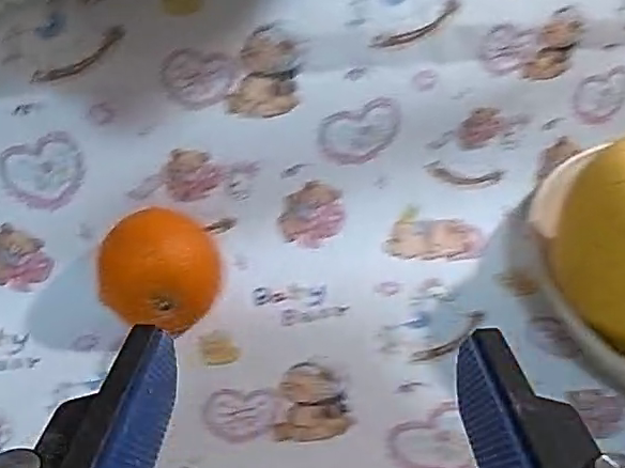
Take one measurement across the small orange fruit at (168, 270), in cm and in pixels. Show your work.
True span ≈ 5.0 cm
Opposite edges: (98, 255), (221, 282)
Apparent span = √((221 − 98)² + (282 − 255)²) = 126 px
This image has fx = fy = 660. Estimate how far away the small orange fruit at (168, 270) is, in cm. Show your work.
Depth = focal length × true span ÷ apparent span = 660 × 5.0 ÷ 126 = 26.2 cm
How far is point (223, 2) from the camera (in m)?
0.238
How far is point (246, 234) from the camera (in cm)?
29.0
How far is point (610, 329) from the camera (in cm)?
21.0
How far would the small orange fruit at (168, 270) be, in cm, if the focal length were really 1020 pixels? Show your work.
Depth = focal length × true span ÷ apparent span = 1020 × 5.0 ÷ 126 = 40.5 cm
